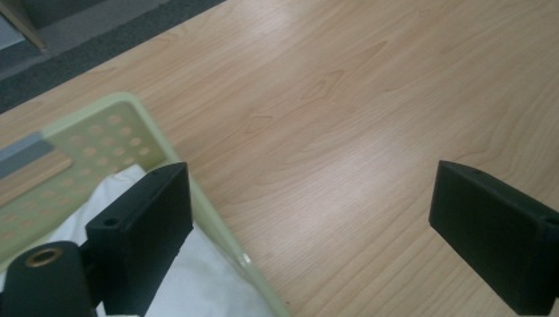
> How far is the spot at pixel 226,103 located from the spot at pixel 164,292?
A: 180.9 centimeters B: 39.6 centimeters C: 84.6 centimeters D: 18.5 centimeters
D
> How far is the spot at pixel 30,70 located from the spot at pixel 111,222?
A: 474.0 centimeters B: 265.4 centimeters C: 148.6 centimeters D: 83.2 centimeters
C
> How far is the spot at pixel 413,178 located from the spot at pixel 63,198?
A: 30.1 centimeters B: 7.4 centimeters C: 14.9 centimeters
A
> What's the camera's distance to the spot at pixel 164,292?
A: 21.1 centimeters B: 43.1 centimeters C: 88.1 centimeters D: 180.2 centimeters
A
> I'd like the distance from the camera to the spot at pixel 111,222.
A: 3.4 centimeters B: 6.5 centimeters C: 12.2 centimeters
B
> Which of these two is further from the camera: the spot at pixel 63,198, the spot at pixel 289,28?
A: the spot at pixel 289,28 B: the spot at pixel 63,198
A
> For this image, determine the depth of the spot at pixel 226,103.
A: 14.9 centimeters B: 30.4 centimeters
B
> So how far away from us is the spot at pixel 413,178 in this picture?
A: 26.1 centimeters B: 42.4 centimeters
A
